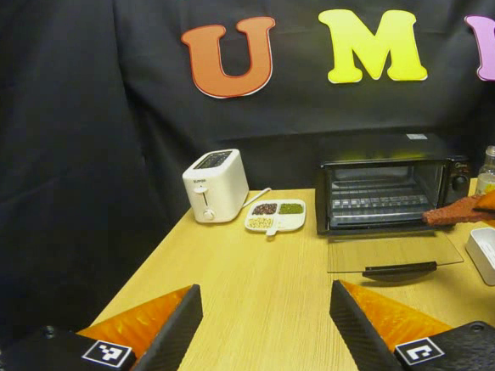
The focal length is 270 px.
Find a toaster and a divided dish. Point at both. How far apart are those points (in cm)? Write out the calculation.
Toaster: pixel (215, 184), depth ≈ 63.2 cm
Divided dish: pixel (276, 215), depth ≈ 67.3 cm
Difference across the image ≈ 17.1 cm
Depth difference = 67.3 - 63.2 = 4.1 cm
Straight-line distance = √(difference across the image² + depth difference²) = √(17.1² + 4.1²) = 17.6 cm
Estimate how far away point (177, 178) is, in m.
0.921
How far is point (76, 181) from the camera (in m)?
0.673
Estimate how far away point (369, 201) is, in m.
0.620
